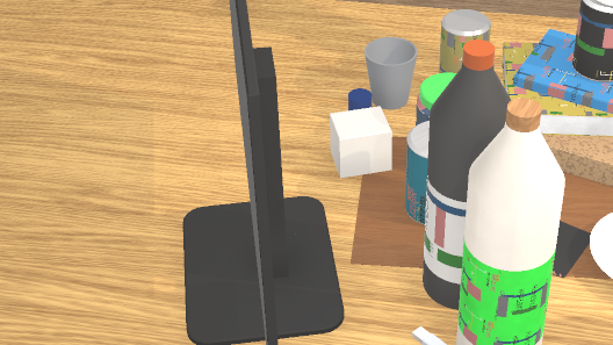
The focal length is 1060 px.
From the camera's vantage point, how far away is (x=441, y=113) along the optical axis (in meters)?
1.024

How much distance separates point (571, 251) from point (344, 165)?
29.9cm

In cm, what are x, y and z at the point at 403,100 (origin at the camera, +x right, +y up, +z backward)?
(13.3, 9.9, -144.4)

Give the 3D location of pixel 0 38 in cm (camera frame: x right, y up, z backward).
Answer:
(-46.6, 20.4, -162.5)

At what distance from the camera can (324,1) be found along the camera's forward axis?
5.520 ft

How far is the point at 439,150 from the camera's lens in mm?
1039

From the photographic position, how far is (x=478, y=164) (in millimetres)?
958

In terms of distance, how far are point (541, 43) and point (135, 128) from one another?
0.562 m

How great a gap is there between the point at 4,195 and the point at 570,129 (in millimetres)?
717

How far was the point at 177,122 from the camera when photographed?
4.733 ft

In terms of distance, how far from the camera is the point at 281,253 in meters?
1.169

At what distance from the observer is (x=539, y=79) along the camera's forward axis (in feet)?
4.434

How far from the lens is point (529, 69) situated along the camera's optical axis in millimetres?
1371

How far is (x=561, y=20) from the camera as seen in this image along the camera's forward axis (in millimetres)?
1616

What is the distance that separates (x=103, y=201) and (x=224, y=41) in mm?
386

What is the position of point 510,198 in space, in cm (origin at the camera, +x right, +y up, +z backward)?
(18.1, -2.3, -93.2)
